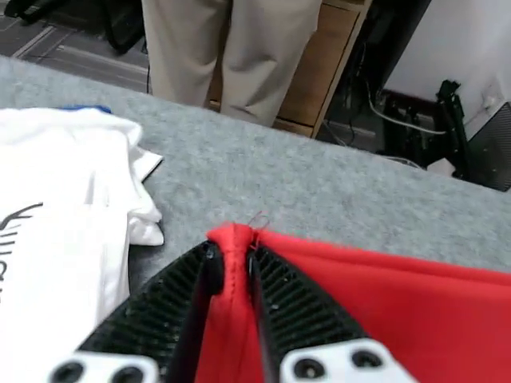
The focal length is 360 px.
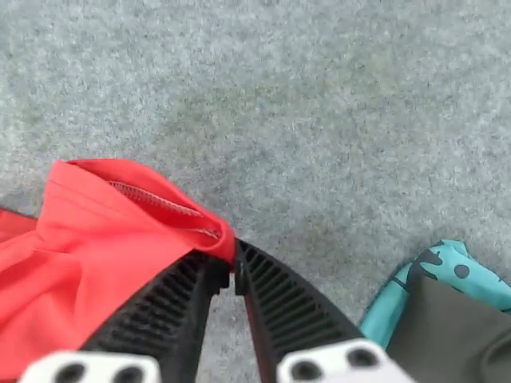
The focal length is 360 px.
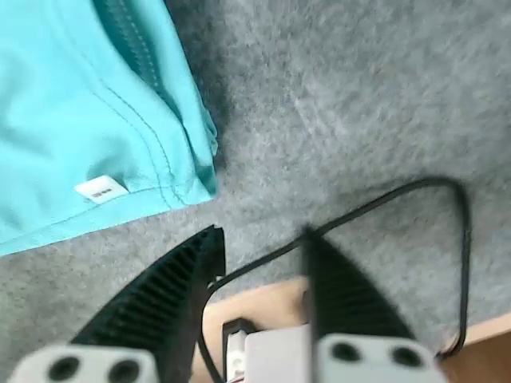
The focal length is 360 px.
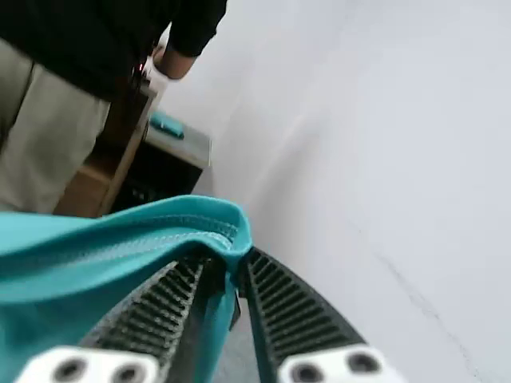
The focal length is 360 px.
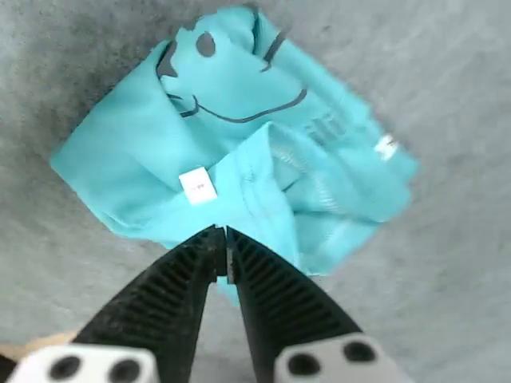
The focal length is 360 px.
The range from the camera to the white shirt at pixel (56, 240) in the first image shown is 25.3 cm.
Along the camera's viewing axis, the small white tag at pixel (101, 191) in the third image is 16.4 cm out.
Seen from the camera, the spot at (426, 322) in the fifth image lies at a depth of 26.4 cm.
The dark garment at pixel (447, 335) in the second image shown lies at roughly 23.4 cm from the camera.
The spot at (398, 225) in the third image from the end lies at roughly 17.6 cm from the camera.
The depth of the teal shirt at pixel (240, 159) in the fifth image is 21.1 cm.
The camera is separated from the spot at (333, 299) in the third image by 9.4 cm.
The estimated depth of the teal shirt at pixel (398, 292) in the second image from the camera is 25.5 cm.
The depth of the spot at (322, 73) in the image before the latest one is 137.3 cm.
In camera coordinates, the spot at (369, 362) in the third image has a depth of 7.4 cm.
